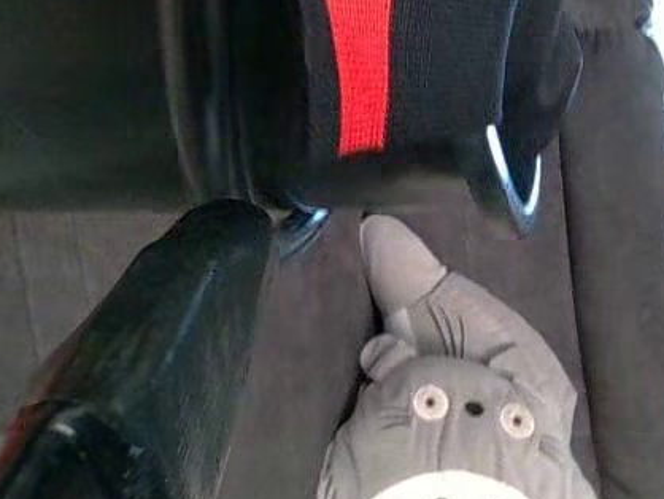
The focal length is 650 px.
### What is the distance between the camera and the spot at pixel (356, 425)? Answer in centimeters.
70 cm, roughly.

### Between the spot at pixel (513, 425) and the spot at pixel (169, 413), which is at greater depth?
The more distant is the spot at pixel (513, 425).

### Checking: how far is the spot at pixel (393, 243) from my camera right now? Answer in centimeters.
The camera is 84 cm from the spot at pixel (393, 243).

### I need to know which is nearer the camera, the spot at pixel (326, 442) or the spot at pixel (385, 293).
The spot at pixel (326, 442) is nearer.

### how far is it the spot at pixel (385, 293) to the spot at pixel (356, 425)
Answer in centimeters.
It comes to 19 cm.

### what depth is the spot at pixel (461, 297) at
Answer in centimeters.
82 cm from the camera.

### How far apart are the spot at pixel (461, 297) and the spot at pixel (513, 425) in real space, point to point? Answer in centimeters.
Straight line: 17 cm.

